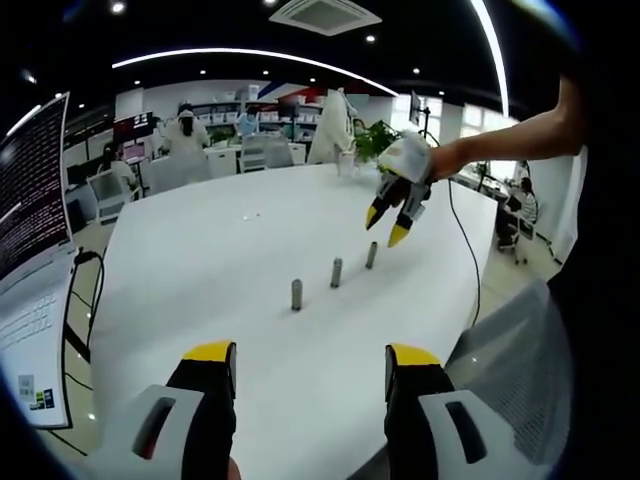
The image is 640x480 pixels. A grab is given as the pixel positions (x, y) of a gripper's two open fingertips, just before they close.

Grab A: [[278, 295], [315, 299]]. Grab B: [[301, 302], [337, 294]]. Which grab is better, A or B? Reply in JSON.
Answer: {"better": "A", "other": "finger_hits_object"}

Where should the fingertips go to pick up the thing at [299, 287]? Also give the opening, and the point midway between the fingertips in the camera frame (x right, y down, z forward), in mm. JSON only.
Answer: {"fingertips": [[283, 300], [309, 293]], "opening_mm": 42, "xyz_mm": [-27, 70, 308]}

